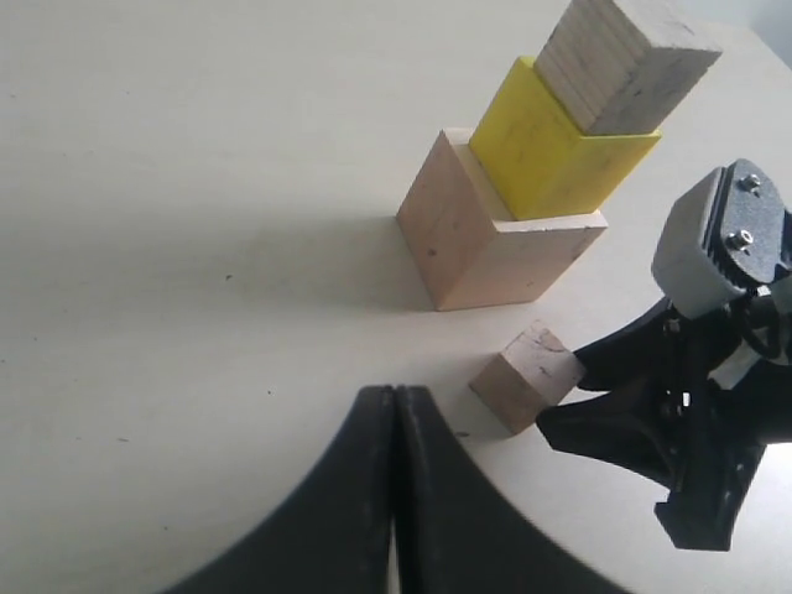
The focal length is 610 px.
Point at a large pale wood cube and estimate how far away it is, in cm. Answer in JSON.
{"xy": [479, 259], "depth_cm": 33.3}
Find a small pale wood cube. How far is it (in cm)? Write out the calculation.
Pixel: (529, 378)
Opposite edges: (492, 410), (563, 347)
Size in pixels = √((563 - 492)² + (410 - 347)²) = 95 px
Physical size ≈ 5.3 cm
Distance = focal length · physical size / size in pixels = 610 · 5.3 / 95 = 34.0 cm
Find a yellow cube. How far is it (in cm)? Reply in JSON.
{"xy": [548, 170], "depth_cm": 30.0}
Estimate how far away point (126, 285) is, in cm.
31.0
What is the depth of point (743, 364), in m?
0.23
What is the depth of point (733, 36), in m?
0.86
